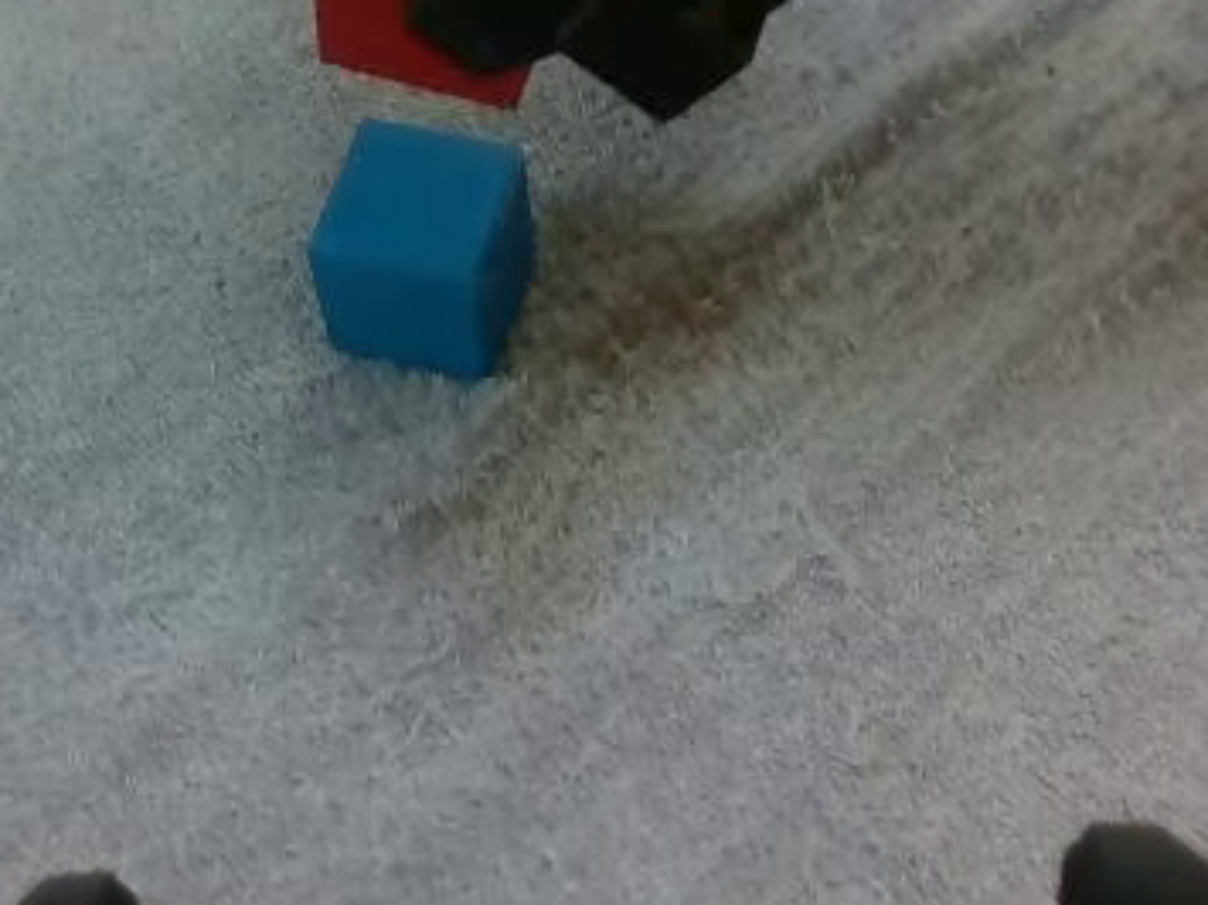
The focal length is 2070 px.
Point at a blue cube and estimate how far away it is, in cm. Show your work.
Location: (423, 243)
Edges: (399, 361), (448, 135)
Size in pixels = √((448 - 399)² + (361 - 135)²) = 231 px
Real size ≈ 5.4 cm
Distance from the camera = focal length · real size / size in pixels = 2070 · 5.4 / 231 = 48.4 cm
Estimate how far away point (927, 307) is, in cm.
47.8
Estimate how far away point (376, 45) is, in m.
0.387
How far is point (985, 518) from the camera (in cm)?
44.6
